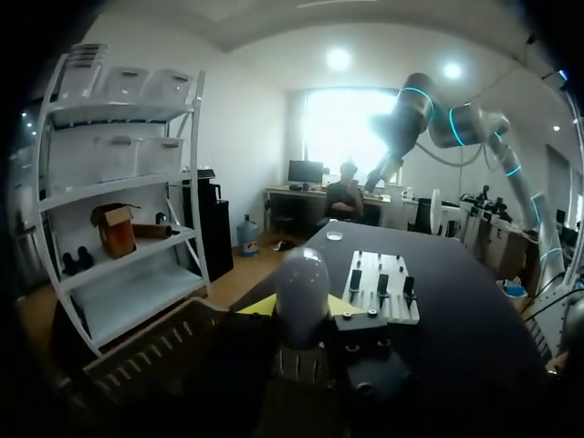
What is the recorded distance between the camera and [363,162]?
280.9 cm

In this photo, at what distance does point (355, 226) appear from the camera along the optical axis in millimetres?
886

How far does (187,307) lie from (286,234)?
9.065ft

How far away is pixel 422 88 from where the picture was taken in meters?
0.306

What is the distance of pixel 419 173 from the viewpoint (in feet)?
8.150

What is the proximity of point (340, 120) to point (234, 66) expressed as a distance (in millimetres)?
1859

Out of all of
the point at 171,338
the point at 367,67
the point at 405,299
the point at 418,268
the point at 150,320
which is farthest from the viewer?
the point at 367,67

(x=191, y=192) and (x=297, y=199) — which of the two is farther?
(x=297, y=199)

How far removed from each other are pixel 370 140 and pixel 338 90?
104.8 cm

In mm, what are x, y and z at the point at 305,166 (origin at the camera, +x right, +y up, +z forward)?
(71, 896, 2945)

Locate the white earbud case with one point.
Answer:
[301, 287]

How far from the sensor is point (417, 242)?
0.689 metres

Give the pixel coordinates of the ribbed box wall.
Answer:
(151,357)

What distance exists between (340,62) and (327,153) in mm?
1535

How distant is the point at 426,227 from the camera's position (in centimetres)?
155.2

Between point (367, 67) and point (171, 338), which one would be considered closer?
point (171, 338)

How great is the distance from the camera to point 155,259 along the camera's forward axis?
1365 millimetres

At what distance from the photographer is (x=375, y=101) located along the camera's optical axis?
2.472 metres

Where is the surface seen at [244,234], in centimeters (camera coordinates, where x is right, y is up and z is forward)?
(-63.5, -12.1, 209.0)
